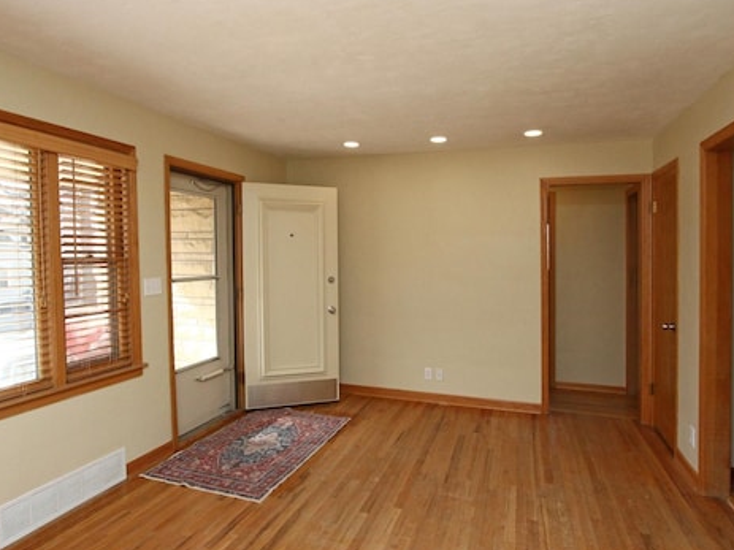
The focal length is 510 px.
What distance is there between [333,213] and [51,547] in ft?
11.3

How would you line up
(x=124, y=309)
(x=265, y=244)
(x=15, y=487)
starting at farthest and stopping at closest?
(x=265, y=244), (x=124, y=309), (x=15, y=487)

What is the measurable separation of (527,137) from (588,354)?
2.63m

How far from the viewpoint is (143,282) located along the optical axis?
321 cm

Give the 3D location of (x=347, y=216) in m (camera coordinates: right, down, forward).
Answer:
(-0.21, -0.60, 5.21)

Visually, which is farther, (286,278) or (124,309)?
(286,278)

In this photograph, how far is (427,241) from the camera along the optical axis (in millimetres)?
5008

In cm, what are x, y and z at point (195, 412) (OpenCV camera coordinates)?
(-141, 113, 400)

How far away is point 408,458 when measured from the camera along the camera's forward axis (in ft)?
11.9

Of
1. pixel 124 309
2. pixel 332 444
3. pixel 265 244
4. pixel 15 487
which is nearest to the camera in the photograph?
pixel 15 487

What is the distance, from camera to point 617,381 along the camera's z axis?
222 inches

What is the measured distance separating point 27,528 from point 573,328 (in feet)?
17.1

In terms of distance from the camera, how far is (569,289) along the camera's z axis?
5699 millimetres

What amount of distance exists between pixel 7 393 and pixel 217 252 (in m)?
2.23

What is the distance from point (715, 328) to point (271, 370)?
3276mm

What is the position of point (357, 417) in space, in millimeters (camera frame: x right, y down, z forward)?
(-98, 1272, 4514)

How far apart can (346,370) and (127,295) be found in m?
2.72

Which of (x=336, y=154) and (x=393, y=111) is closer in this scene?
(x=393, y=111)

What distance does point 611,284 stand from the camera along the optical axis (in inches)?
220

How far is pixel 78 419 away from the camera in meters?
2.71

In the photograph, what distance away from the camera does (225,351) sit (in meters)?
4.45

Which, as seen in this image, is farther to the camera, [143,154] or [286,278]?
[286,278]

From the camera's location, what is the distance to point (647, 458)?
3.79 meters
